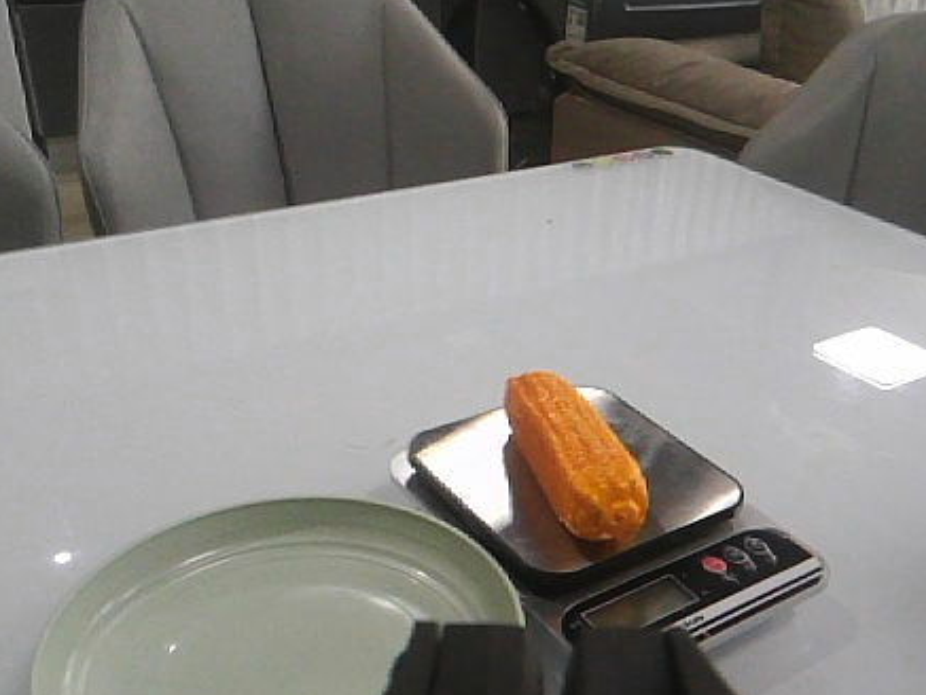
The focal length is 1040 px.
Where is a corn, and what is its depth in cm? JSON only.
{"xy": [590, 479], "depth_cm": 47.2}
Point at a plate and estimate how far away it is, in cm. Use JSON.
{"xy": [212, 670], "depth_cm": 44.7}
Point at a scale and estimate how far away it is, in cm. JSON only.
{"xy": [708, 564], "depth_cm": 50.5}
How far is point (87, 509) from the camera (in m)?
0.56
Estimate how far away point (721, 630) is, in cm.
46.8
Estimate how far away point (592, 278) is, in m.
0.85
